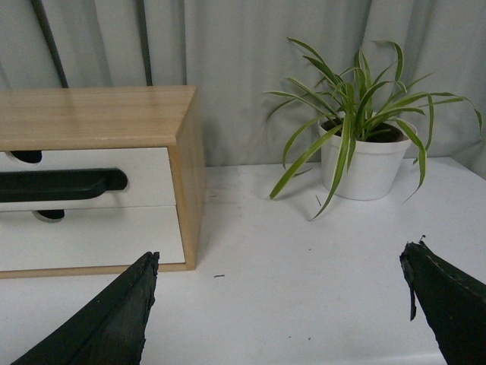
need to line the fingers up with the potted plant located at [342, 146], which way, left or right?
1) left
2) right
2
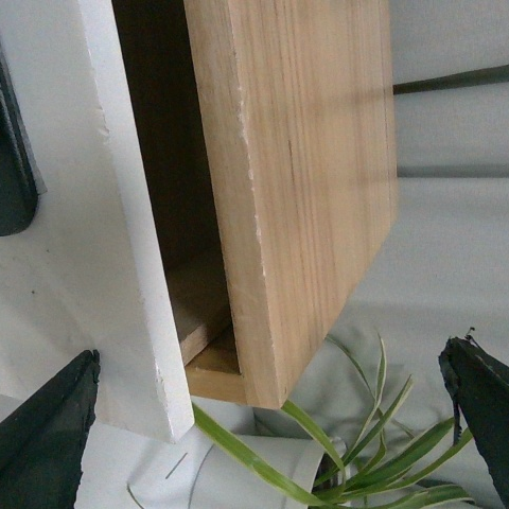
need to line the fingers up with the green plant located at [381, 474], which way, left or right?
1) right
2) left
1
